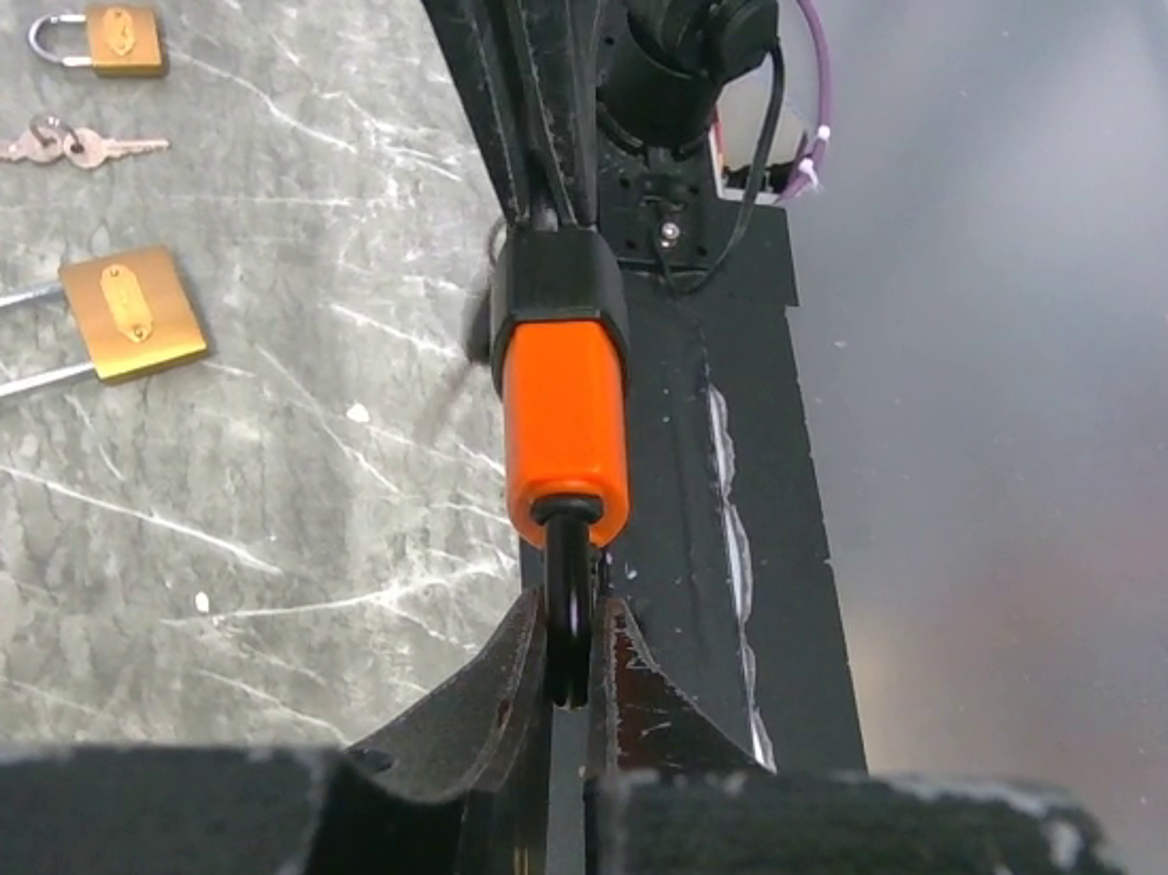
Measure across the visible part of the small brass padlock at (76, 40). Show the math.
Real span ≈ 6.0 cm
Opposite edges: (28, 40), (160, 40)
Span in the image = 160 − 28 = 132 px
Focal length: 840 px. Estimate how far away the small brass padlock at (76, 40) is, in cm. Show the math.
Depth = focal length × real span ÷ span in the image = 840 × 6.0 ÷ 132 = 38.2 cm
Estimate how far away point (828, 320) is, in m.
0.467
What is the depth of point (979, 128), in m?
0.553
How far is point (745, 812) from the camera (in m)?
0.033
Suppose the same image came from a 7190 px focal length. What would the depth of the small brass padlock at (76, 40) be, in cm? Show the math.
Depth = focal length × real span ÷ span in the image = 7190 × 6.0 ÷ 132 = 326.8 cm
